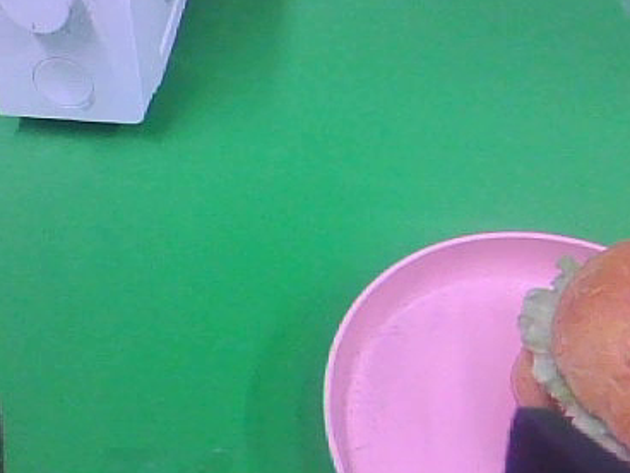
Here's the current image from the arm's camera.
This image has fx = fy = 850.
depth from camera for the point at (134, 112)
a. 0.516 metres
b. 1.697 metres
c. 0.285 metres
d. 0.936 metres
a. 0.516 metres
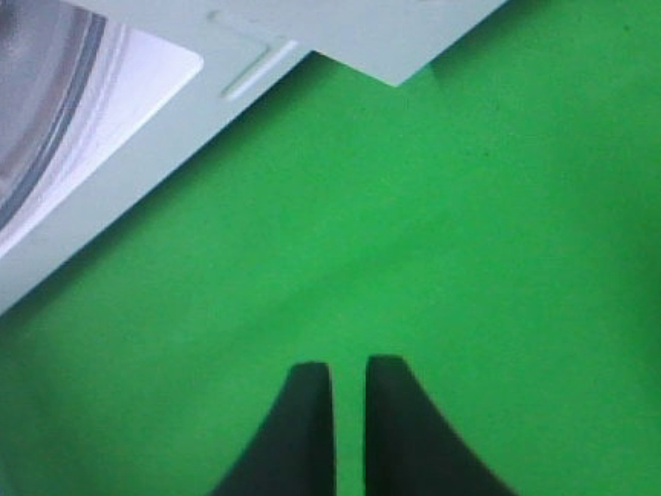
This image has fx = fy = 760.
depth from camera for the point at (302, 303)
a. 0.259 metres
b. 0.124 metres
a. 0.259 metres
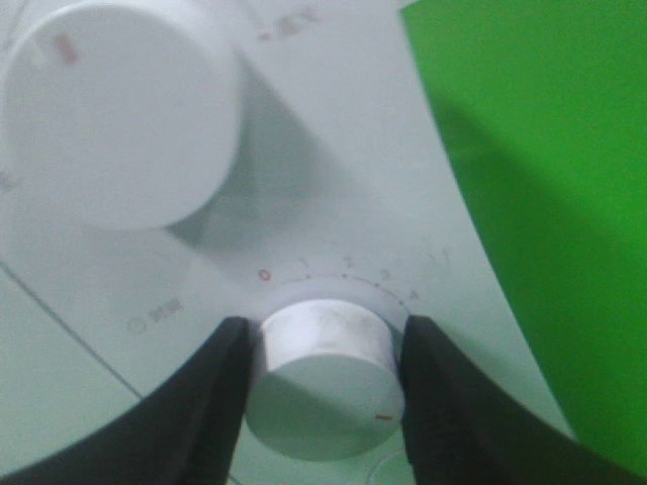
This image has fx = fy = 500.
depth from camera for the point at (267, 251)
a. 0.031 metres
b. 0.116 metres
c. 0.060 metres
b. 0.116 metres
